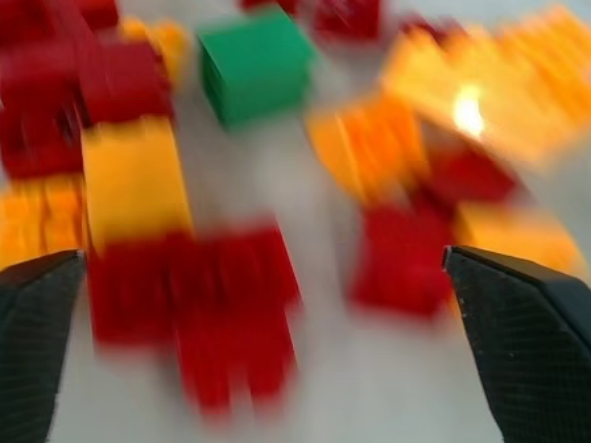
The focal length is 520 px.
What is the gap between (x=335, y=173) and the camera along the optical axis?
0.199 m

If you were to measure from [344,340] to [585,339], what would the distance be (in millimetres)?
102

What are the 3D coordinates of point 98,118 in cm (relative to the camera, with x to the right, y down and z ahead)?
(-7.1, -3.7, 18.2)

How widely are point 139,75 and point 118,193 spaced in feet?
0.162

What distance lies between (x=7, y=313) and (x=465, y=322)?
7.8cm

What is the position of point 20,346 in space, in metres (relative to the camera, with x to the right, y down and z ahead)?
(-0.038, 0.017, 0.069)

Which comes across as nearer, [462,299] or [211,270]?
[462,299]

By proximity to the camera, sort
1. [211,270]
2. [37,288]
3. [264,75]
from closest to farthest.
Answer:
[37,288], [211,270], [264,75]

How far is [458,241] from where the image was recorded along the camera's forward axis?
6.75 inches

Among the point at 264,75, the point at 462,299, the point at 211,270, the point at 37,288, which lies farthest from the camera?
the point at 264,75

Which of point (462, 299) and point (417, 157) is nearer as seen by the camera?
point (462, 299)

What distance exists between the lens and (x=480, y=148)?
19.8cm

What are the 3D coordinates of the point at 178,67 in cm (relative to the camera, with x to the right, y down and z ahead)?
(-5.0, -6.6, 22.1)

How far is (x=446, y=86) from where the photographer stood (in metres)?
0.198

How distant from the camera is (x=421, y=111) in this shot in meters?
0.200

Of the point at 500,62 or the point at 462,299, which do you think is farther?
the point at 500,62

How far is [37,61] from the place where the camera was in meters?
0.182

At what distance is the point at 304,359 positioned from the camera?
0.161 m

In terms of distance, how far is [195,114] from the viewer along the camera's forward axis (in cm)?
21.3

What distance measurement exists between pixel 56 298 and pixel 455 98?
16.1 cm

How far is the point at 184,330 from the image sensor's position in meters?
0.139

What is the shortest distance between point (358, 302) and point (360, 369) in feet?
0.073

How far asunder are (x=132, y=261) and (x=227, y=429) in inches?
2.19
